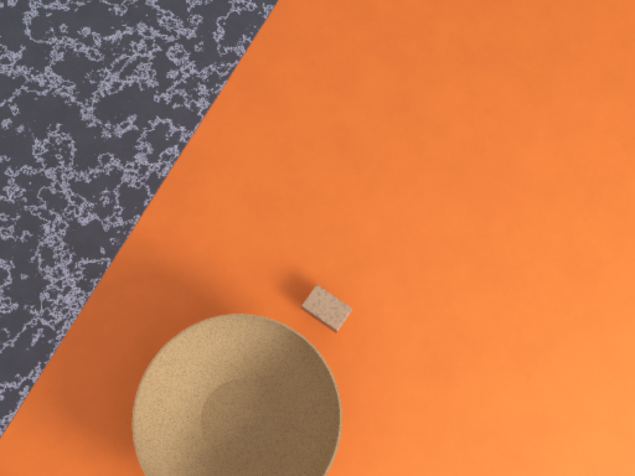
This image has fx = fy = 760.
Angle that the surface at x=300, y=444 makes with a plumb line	52 deg
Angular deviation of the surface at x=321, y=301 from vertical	90 deg
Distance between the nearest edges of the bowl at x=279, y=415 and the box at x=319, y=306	54 millimetres
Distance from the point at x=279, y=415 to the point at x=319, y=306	139 millimetres
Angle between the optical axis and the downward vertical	16 deg
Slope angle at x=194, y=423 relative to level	31 deg
